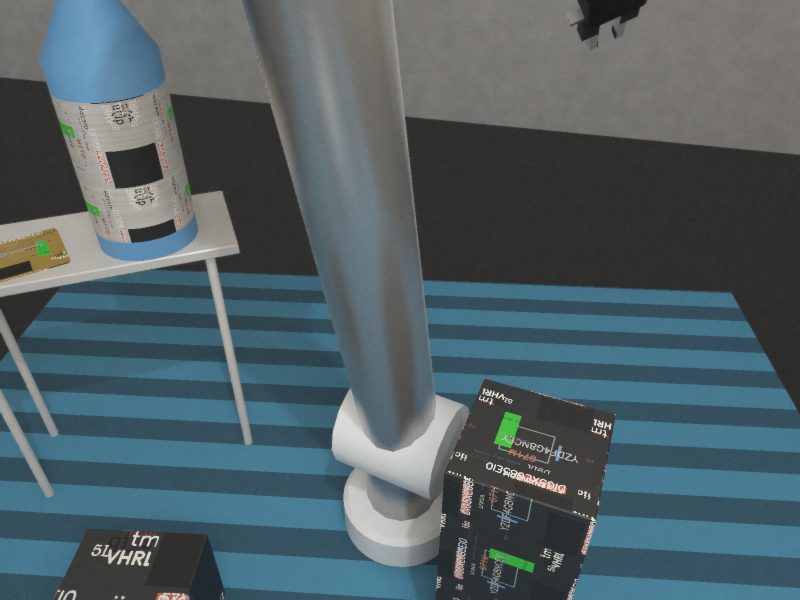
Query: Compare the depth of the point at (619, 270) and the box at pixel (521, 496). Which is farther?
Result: Farther: the point at (619, 270)
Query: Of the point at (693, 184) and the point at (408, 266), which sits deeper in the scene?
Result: My answer is the point at (693, 184).
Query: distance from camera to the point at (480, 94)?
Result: Looks like 3.36m.
